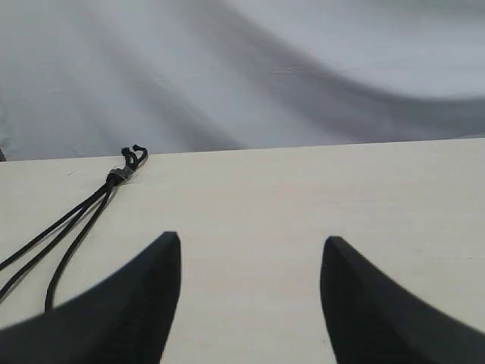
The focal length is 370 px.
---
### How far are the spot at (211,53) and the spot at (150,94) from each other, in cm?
Roughly 18.8 cm

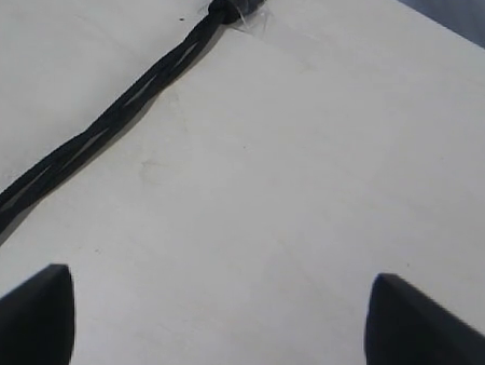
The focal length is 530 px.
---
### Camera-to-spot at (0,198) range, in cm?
Roughly 32.9 cm

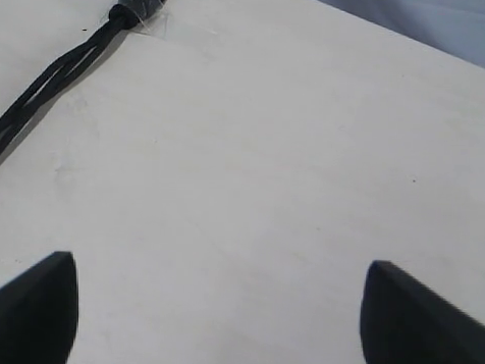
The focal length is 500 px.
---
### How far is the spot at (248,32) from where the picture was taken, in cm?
Roughly 45.7 cm

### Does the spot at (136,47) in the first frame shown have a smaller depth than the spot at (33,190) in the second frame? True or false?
False

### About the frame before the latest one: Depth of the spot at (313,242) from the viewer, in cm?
Roughly 36.5 cm

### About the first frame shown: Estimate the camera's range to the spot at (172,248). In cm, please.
Roughly 10.5 cm

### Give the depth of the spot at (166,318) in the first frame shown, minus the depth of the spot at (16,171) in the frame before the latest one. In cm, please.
-24.1 cm

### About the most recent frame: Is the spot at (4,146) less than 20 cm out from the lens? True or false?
False

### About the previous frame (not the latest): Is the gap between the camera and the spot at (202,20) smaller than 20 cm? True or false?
False

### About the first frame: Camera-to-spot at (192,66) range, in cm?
Roughly 87.4 cm

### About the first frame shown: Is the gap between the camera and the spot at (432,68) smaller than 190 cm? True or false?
True

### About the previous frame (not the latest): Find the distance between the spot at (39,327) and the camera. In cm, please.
Roughly 9.7 cm

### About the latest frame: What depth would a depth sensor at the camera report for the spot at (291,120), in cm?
Roughly 41.5 cm

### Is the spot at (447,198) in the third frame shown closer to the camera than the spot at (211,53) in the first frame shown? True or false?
True

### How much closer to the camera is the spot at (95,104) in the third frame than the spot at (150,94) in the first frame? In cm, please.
53.0 cm

